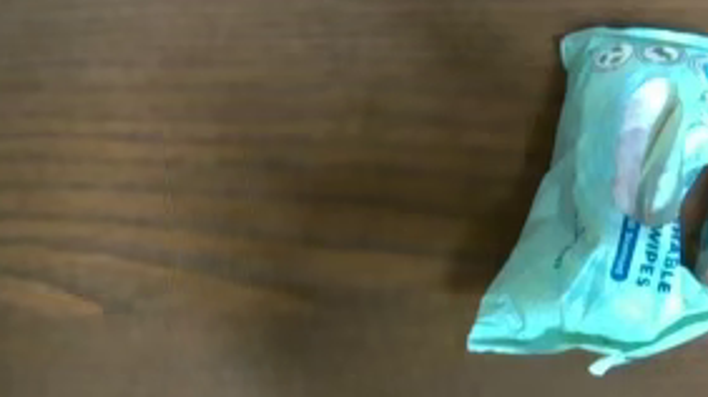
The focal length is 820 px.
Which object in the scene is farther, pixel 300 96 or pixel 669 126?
pixel 300 96

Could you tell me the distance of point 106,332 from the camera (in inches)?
10.80

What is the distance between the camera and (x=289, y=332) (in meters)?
0.270

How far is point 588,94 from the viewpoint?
0.252 metres

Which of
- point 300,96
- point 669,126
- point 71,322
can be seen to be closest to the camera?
point 669,126

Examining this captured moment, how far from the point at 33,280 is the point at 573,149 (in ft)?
0.612

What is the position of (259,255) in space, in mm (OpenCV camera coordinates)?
(-33, 20, 280)

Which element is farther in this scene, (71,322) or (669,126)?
(71,322)

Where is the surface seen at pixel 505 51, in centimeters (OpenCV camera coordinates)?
(5.4, -5.2, 29.8)

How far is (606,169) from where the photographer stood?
23.8 centimetres

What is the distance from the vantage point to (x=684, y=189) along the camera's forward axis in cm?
23.8

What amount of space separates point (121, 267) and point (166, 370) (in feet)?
0.133

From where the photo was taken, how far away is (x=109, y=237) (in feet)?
0.937

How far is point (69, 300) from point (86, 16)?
11.1 centimetres

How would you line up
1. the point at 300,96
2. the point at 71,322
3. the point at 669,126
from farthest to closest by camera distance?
the point at 300,96, the point at 71,322, the point at 669,126

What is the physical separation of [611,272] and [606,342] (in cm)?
2.1

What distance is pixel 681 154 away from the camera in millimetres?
241

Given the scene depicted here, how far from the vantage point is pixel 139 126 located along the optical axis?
0.981ft

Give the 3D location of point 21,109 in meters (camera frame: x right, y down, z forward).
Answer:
(-0.125, -0.033, 0.305)

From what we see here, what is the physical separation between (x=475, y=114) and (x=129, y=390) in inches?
6.00

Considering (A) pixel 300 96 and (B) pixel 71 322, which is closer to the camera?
(B) pixel 71 322

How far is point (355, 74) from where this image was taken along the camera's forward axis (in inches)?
11.79

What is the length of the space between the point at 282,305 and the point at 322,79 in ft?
0.276
